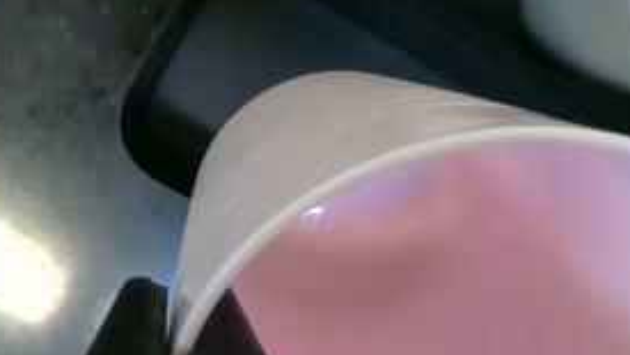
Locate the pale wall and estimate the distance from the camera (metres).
There isn't a pale wall in this view.

Guess how far the spot at pixel (319, 30) is from the lens.
about 0.269 m

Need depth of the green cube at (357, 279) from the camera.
I can't see the green cube here.

Point to the pink cup, then give the depth in metres.
(518, 303), 0.154 m

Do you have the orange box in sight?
no

Please determine how far apart the spot at pixel (40, 298) and the spot at pixel (505, 85) are.
about 0.181 m

